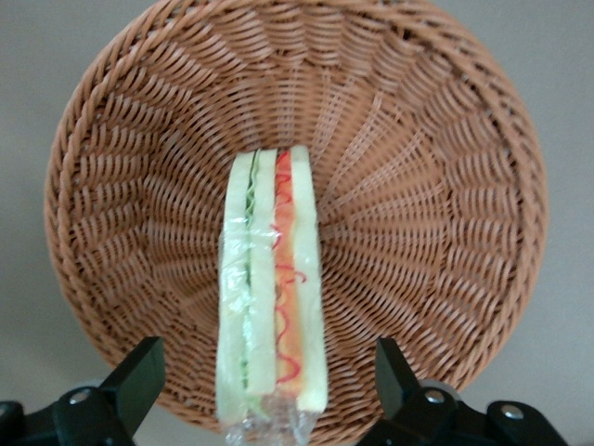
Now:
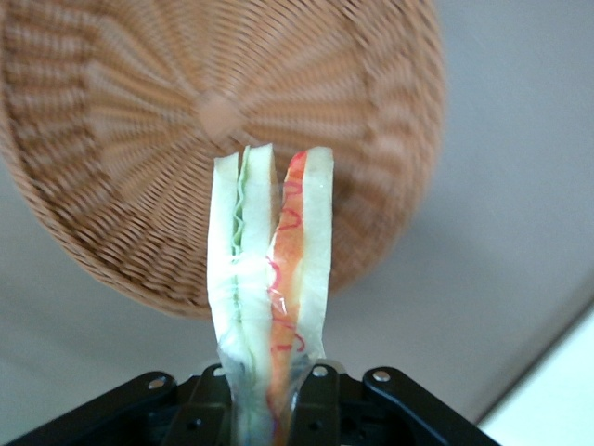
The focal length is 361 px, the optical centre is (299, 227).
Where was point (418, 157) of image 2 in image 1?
[485, 350]
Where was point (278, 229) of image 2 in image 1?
moved
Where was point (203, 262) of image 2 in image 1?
hidden
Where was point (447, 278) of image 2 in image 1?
hidden
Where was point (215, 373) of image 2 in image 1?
on the gripper
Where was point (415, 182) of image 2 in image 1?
[475, 370]
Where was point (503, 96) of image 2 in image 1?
[557, 294]
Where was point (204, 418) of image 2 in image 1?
on the gripper
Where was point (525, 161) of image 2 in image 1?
[555, 351]
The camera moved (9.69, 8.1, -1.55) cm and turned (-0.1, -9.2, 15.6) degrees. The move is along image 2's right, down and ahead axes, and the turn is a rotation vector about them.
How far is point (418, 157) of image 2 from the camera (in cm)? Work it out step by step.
Match in image 1: (485, 350)
Lens distortion: small
With the camera's turn undone = (485, 350) rotated by (0.1, 9.2, -15.6) degrees = (596, 294)
Parallax in x = 596 − 418 = 178 px
Pixels from centre = 596 − 299 = 297 px
Depth = (focal length × move right − pixels from centre × move ahead) / parallax = (361 × 9.69 − 297 × (-1.55)) / 178 = (3498.09 − (-460.35)) / 178 = 3958.44 / 178 = 22.2 cm
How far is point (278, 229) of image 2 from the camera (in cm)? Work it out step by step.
Match in image 1: it moved, so can't triangulate
Estimated depth ≈ 14.5 cm
